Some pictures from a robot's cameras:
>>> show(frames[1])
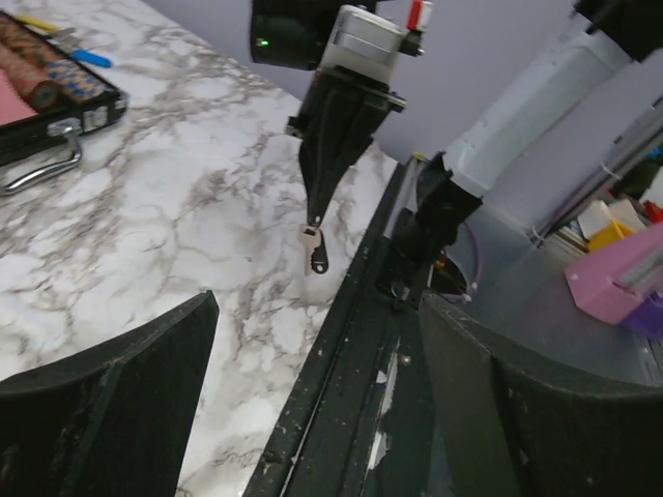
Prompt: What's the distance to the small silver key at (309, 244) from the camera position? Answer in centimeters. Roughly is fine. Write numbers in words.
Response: Thirty-nine centimetres

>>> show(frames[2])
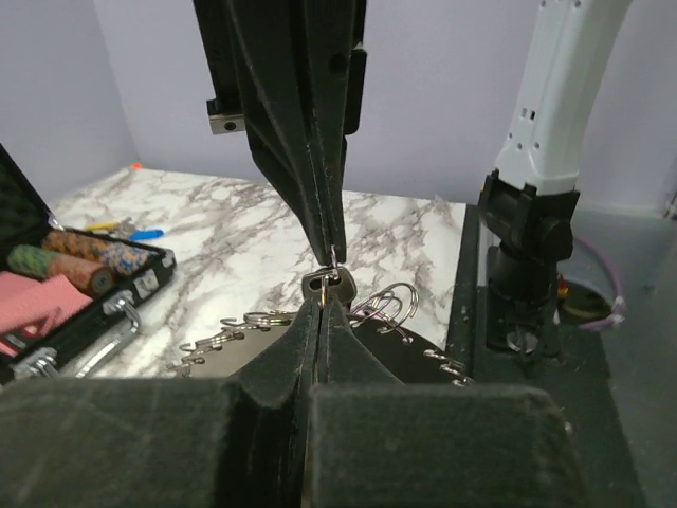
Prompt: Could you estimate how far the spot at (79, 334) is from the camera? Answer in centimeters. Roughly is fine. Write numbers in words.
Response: Forty-one centimetres

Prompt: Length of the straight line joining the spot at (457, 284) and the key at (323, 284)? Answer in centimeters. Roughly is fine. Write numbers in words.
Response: Thirty-seven centimetres

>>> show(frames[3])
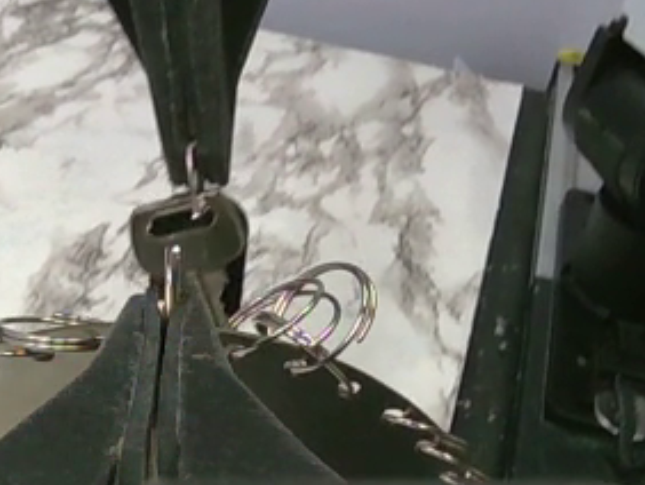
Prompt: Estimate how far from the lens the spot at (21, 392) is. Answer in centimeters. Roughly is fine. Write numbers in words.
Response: Fifteen centimetres

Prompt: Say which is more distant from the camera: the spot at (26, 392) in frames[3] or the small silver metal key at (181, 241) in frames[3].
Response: The small silver metal key at (181, 241) in frames[3]

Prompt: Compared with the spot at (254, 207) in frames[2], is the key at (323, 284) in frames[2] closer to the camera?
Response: Yes

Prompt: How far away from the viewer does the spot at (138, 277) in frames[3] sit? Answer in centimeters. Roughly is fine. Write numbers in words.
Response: Forty-seven centimetres

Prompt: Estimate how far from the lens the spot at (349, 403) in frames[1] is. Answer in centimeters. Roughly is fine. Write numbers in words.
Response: Forty centimetres

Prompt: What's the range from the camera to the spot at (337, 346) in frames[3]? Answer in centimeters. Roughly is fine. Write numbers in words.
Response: Forty-five centimetres

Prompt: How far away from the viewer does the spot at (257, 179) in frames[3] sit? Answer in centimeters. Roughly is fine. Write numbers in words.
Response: Fifty-six centimetres

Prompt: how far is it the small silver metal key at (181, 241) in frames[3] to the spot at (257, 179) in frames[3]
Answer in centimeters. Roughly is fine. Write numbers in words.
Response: Thirty-seven centimetres

